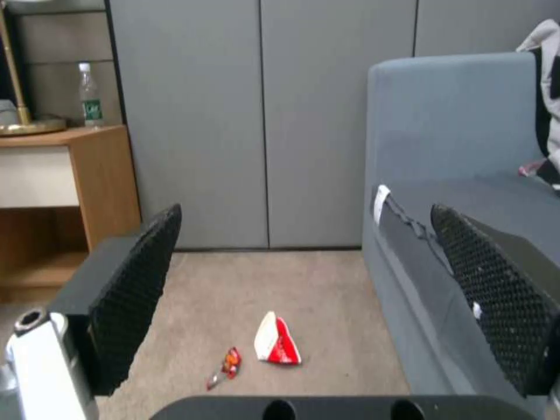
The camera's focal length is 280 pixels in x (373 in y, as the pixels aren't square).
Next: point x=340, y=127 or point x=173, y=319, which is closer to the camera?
Point x=173, y=319
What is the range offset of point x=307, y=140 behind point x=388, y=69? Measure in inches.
9.3 in
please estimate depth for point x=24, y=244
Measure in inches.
43.7 in
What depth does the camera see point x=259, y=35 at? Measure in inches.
41.5 in
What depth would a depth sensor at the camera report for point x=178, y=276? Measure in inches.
44.1 in
